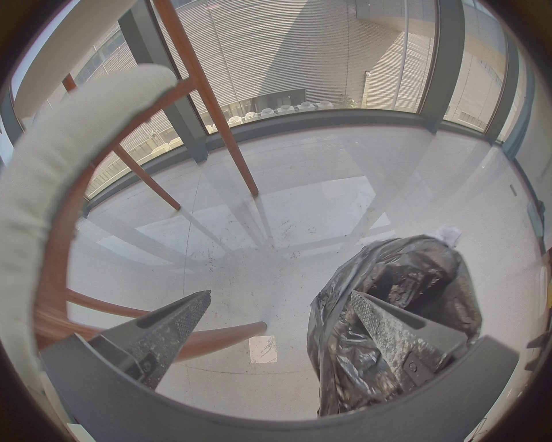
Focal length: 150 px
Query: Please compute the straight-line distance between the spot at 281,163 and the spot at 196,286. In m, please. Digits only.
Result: 0.559
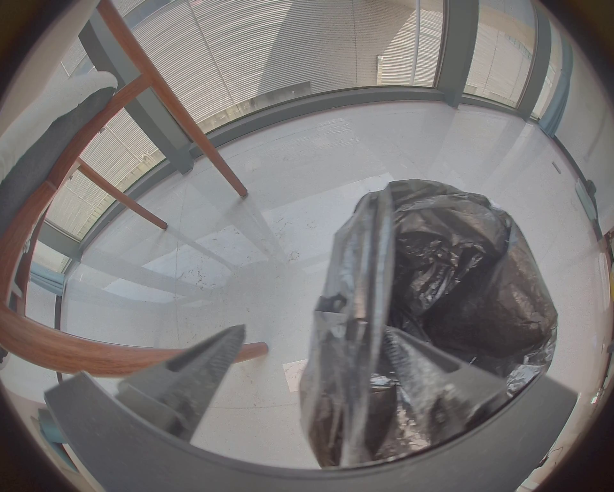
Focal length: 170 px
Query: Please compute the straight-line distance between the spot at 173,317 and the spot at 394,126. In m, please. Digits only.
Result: 1.032
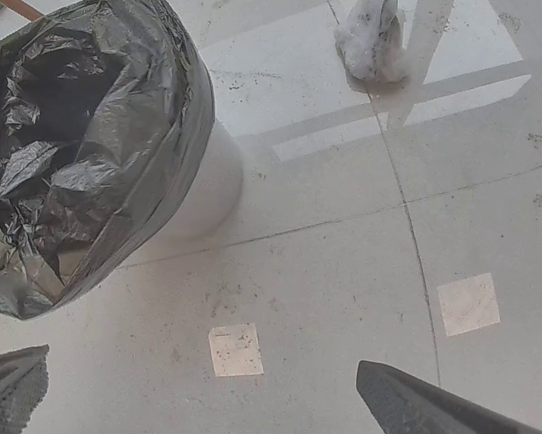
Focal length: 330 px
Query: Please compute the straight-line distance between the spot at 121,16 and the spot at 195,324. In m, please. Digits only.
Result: 0.381
